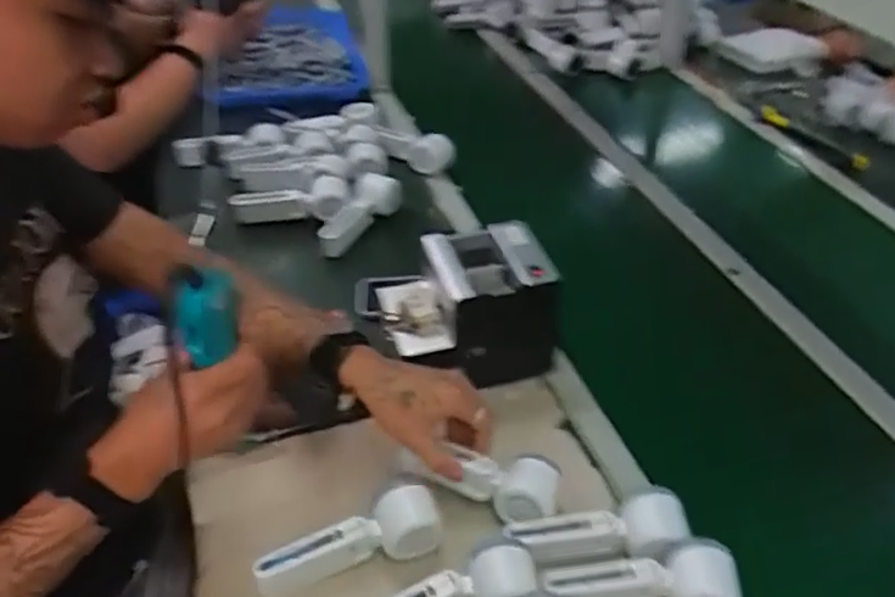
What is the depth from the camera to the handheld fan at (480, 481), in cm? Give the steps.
Edge pixels: (399, 462), (560, 481)
True size across the line of sight ≈ 16.0 cm
Apparent size = sqrt((560 - 399)^2 + (481 - 462)^2) = 162 px
Focal length ≈ 740 px
Depth = focal length * true size / apparent size = 740 * 16.0 / 162 = 73.1 cm
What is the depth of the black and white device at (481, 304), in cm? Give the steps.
Edge pixels: (479, 229), (525, 380)
True size across the line of sight ≈ 18.6 cm
Apparent size = sqrt((525 - 479)^2 + (380 - 229)^2) = 158 px
Depth = focal length * true size / apparent size = 740 * 18.6 / 158 = 87.1 cm
